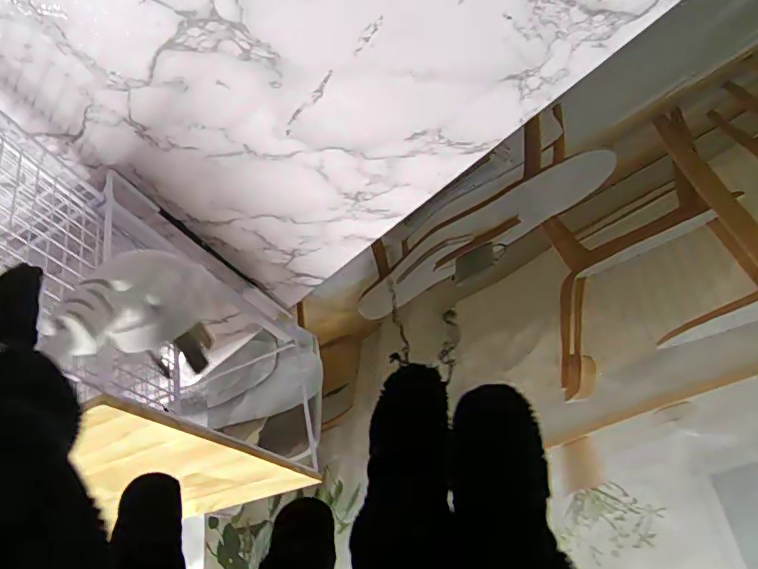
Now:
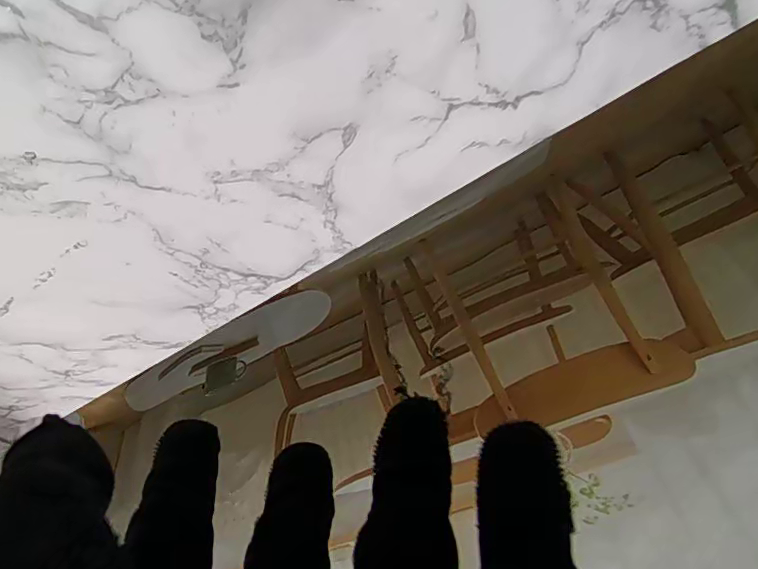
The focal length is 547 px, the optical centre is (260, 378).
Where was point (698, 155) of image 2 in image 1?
out of view
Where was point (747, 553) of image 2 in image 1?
out of view
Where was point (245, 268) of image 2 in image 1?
[595, 0]
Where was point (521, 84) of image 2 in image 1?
out of view
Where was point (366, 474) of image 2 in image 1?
[704, 320]
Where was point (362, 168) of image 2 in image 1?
out of view
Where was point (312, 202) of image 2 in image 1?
out of view
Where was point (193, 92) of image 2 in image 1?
out of view
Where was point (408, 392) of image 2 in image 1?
out of view
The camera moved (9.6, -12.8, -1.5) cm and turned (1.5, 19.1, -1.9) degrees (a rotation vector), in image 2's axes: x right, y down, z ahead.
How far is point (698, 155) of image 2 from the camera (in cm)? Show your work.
Same point in image 1: out of view, so can't triangulate
Depth ≈ 55.3 cm
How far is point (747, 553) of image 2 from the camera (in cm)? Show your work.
Same point in image 1: out of view, so can't triangulate
Depth ≈ 37.3 cm
